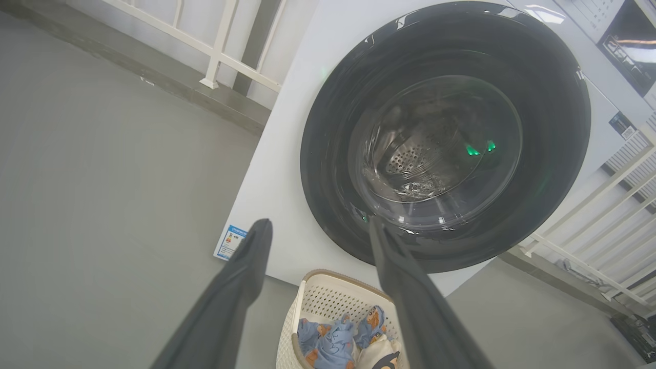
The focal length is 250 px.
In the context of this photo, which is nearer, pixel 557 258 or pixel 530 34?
pixel 530 34

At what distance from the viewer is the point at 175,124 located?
3.197 feet

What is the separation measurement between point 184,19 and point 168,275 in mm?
1165

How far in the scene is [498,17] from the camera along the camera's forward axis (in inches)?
12.28

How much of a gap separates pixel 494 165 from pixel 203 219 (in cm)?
71.5

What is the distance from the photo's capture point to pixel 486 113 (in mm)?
429

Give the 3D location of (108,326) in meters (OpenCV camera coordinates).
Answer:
(-0.379, 0.218, 0.418)

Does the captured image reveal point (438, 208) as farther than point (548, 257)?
No

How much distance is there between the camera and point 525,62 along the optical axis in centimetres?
34.4

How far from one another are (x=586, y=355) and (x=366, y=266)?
1.529 metres

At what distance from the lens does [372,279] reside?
63.6 centimetres

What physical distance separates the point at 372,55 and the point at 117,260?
61.6 cm

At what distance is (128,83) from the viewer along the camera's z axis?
1.038 metres

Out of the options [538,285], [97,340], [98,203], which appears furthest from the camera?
[538,285]

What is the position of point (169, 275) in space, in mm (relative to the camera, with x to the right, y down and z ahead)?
(-342, 164, 536)

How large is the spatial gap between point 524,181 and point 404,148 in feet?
0.743

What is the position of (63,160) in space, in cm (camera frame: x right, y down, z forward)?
(-67.4, -10.3, 60.9)

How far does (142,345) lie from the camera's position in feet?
1.391

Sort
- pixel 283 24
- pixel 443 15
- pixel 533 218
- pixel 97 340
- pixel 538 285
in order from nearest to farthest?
pixel 443 15 → pixel 97 340 → pixel 533 218 → pixel 283 24 → pixel 538 285

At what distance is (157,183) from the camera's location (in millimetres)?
713

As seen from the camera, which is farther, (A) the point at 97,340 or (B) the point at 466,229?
(B) the point at 466,229

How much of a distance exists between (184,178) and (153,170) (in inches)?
3.46

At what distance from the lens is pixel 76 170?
60.8cm
